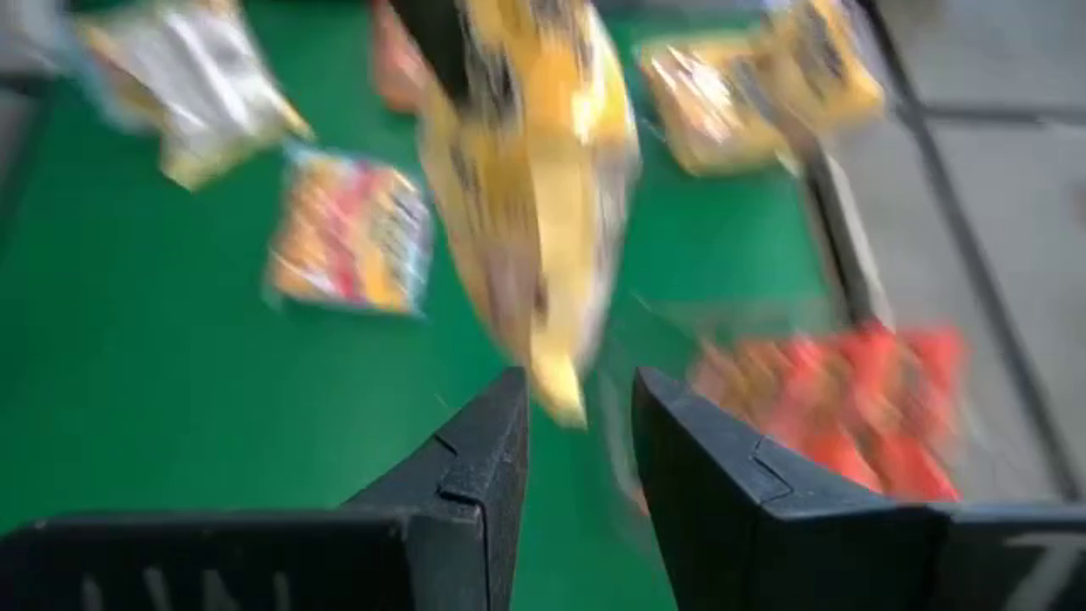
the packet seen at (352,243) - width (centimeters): 11.6
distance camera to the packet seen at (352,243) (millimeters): 442
